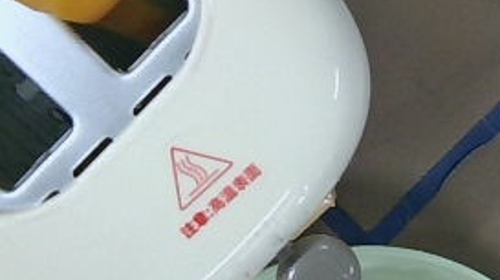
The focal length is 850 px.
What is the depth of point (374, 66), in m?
0.368
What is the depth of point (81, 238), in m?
0.211
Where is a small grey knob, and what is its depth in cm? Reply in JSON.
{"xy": [319, 271], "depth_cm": 23.8}
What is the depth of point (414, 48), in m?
0.368
